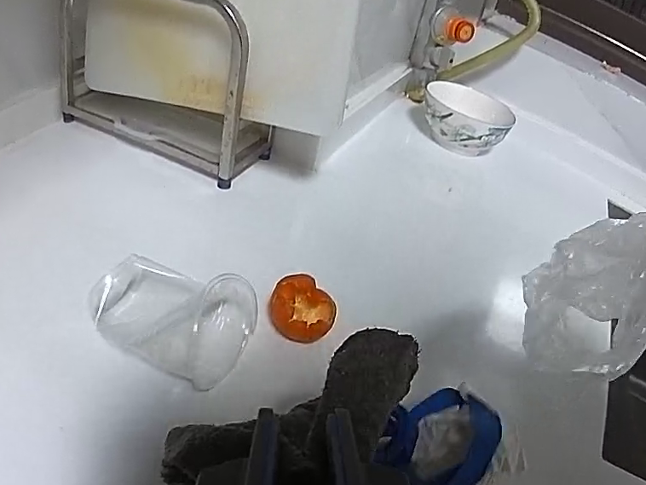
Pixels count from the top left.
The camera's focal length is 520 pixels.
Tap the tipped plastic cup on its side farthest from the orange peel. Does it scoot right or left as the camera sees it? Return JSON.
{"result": "right"}
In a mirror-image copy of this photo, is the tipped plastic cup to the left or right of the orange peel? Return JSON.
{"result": "right"}
